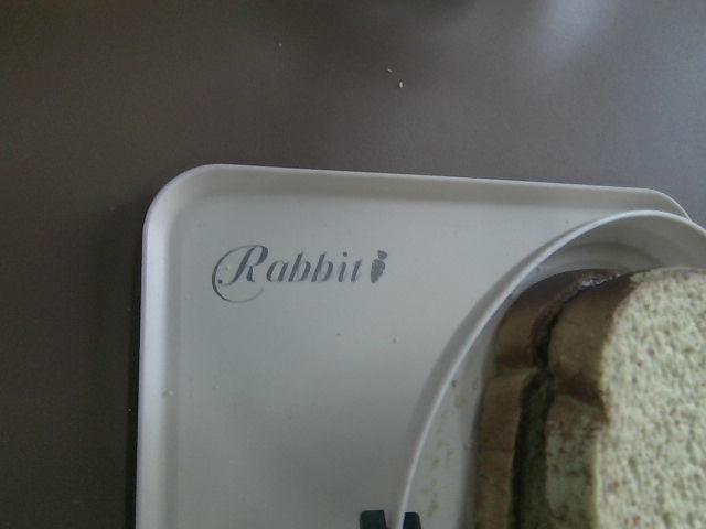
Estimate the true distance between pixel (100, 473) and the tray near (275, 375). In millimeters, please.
85mm

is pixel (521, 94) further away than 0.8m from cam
no

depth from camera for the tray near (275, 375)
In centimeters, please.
25cm

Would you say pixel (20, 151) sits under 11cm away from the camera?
no

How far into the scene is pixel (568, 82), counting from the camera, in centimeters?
33cm

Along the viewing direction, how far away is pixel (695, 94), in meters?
0.36m

